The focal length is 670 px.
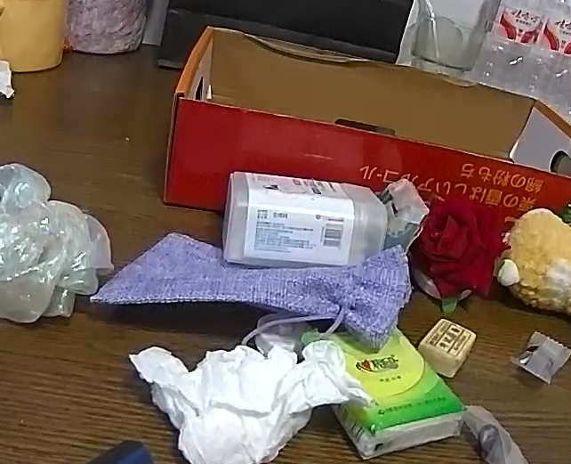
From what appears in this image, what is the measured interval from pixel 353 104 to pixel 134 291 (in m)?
0.39

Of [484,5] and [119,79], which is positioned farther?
[484,5]

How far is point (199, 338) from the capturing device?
0.31 m

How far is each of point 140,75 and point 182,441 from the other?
0.52 meters

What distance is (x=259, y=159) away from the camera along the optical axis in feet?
1.35

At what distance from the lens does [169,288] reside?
0.29 metres

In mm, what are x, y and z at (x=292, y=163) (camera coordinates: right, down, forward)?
(4, -42, 412)

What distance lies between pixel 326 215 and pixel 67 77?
395mm

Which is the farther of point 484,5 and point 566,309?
point 484,5

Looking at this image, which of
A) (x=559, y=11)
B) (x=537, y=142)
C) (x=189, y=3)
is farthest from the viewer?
(x=559, y=11)

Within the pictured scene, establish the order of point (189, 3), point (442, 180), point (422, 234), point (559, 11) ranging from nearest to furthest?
point (422, 234), point (442, 180), point (189, 3), point (559, 11)

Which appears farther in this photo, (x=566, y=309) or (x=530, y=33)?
(x=530, y=33)

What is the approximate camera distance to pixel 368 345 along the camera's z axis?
298 mm

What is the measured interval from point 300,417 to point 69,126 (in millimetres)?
365

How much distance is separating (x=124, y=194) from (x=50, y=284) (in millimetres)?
155

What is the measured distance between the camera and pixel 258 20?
699 mm

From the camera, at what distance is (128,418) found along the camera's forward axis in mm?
259

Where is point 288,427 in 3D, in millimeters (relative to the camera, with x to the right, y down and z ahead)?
(0, 73, 242)

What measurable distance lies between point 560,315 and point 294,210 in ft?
0.62

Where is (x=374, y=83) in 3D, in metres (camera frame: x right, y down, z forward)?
(0.083, -0.142, 0.621)

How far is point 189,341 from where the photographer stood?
310mm

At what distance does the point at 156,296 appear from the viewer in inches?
11.52

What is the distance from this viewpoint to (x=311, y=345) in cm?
26.8
